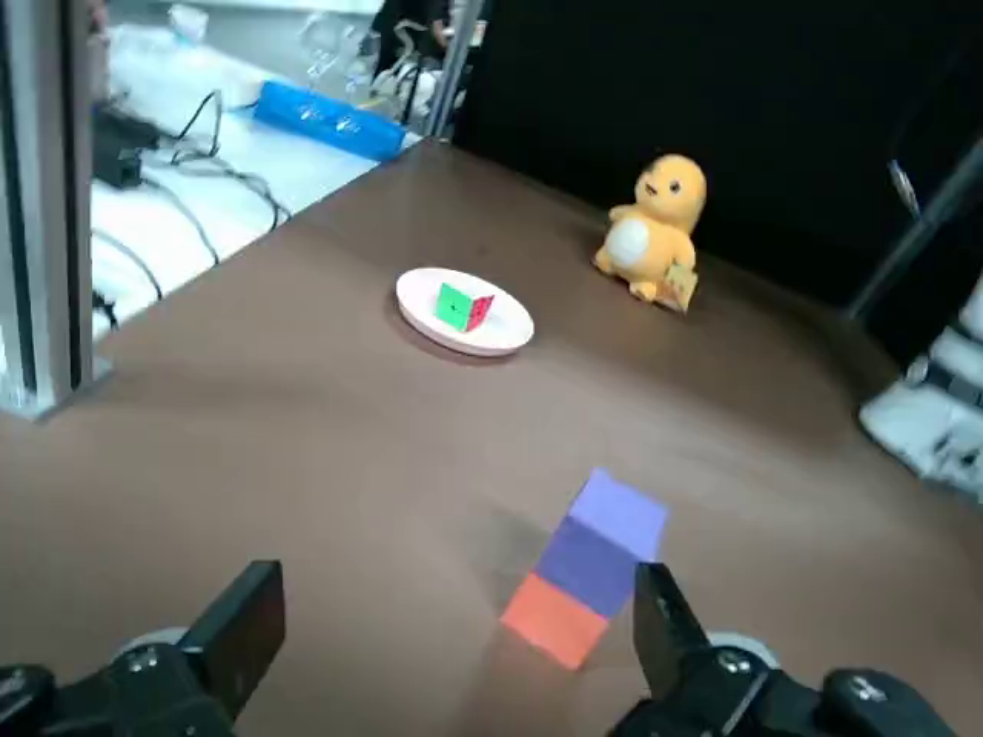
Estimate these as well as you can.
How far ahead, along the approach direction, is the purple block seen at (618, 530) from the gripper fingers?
20.9 cm
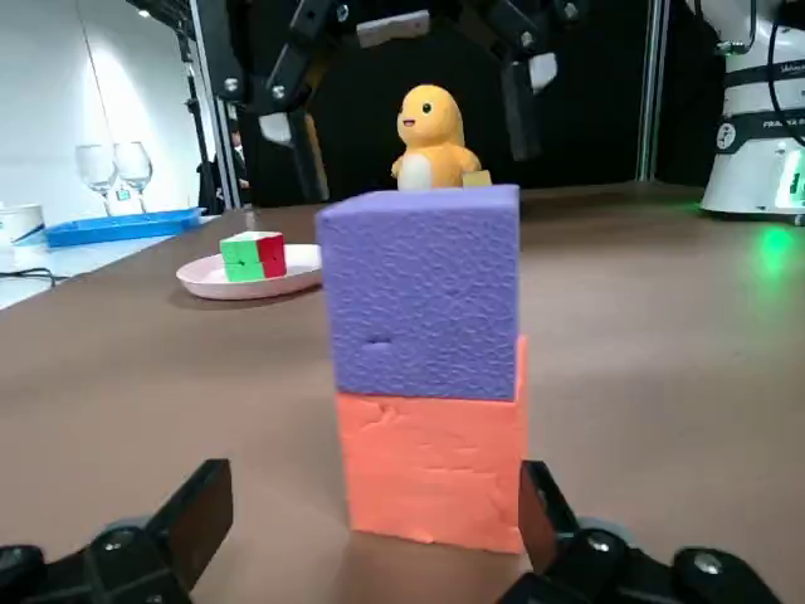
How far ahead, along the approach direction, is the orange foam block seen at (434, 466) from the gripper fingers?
1.2 cm
